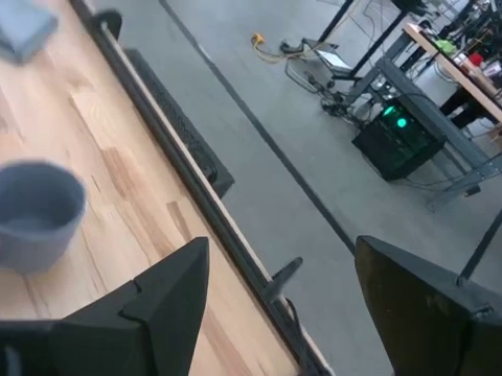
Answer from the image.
In the left-right direction, how far is the slate blue mug from the fingers? -> 243 mm left
How far is the slate blue mug from where the picture was taken? -> Approximately 359 mm
